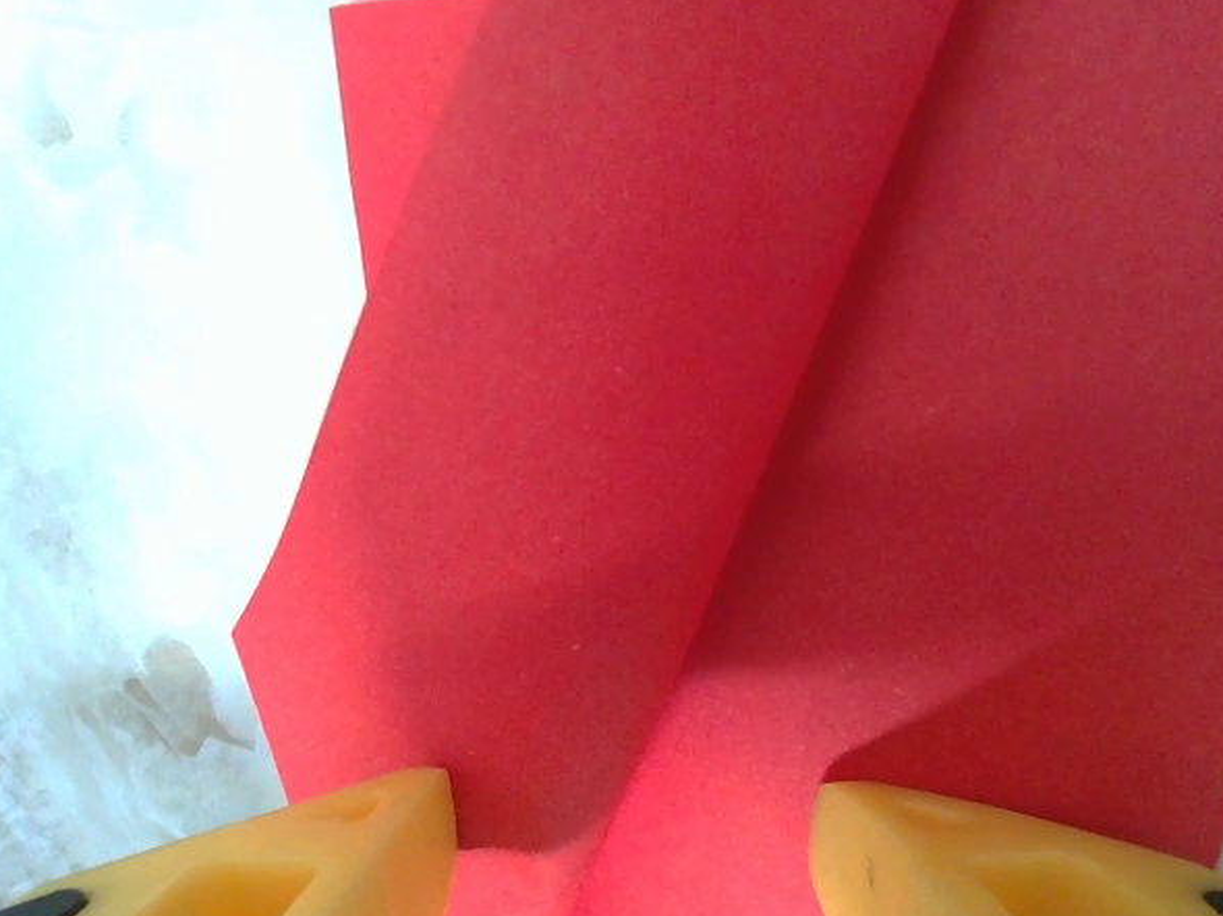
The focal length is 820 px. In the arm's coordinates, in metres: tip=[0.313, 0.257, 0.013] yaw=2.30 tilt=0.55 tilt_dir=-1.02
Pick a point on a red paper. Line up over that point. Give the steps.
Red paper: pixel (1012, 587)
Where the gripper would land: (662, 790)
Offset right in the picture ~ 0.034 m
Offset up in the picture ~ 0.033 m
Picture right, in the arm's axes = (cos(yaw), sin(yaw)) = (cos(2.30), sin(2.30)) = (-0.666, 0.746)
Picture up, in the arm's axes = (-sin(yaw), cos(yaw)) = (-0.746, -0.666)
Move = offset right * picture right + offset up * picture up = 0.034 * (-0.666, 0.746) + 0.033 * (-0.746, -0.666) = (-0.047, 0.003) m
Goal = tip + move = (0.313, 0.257) + (-0.047, 0.003) = (0.266, 0.260) m
Length of the move = sqrt((-0.047)**2 + 0.003**2) = 0.047 m
Lined up before moving (within 0.02 m)? 0.047 >= 0.02, so no
